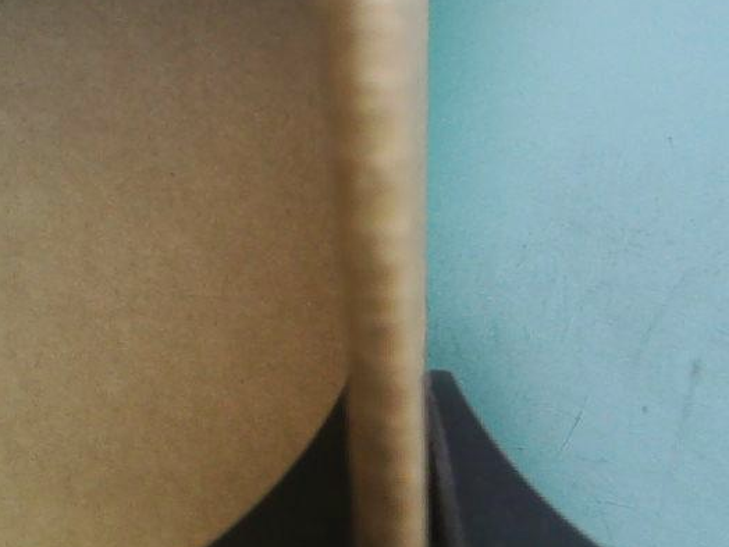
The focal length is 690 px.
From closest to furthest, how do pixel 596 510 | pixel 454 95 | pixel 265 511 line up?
pixel 265 511
pixel 596 510
pixel 454 95

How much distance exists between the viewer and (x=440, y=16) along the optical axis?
48.2 centimetres

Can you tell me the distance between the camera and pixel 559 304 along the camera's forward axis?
1.350ft

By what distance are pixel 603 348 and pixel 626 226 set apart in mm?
78

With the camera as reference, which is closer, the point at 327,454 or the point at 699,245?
the point at 327,454

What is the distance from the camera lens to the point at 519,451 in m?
0.394

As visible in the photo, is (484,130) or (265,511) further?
(484,130)

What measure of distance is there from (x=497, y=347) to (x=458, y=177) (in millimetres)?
114

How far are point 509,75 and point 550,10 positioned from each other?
5.8 cm

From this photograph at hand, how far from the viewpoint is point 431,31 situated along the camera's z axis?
47.9 cm

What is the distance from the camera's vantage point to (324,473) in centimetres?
8.8

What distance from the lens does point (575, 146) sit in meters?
0.437

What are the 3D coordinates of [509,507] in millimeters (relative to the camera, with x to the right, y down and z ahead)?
(17, 26, 79)

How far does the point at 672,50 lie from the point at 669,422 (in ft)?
0.788

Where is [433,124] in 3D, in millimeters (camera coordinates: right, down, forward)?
(47, -101, 460)

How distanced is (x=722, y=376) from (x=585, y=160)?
15.1 cm

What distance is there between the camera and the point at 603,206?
42.3cm

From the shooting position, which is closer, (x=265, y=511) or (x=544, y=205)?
(x=265, y=511)

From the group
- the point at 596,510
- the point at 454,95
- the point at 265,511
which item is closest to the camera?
the point at 265,511

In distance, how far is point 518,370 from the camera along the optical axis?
0.405 metres

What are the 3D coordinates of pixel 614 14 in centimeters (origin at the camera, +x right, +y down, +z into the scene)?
(17.1, -17.7, 45.8)

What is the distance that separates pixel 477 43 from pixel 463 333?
0.670ft

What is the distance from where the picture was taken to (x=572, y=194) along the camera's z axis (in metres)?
0.429
